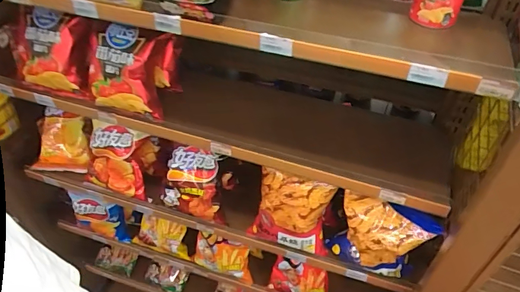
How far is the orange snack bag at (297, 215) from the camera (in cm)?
78.3
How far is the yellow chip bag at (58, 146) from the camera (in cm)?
96.0
